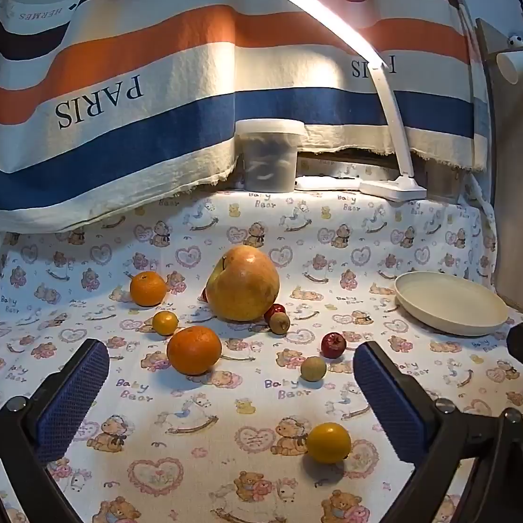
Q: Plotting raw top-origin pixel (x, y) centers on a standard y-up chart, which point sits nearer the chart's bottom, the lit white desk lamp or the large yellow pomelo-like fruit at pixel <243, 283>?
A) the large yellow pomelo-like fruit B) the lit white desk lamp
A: B)
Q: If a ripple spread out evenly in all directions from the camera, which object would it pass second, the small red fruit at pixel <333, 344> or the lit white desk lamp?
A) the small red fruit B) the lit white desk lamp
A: B)
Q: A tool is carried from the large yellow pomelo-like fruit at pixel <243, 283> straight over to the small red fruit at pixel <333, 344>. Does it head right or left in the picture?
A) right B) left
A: A)
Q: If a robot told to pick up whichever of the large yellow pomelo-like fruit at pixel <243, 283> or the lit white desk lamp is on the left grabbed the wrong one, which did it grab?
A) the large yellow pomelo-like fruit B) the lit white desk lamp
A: B)
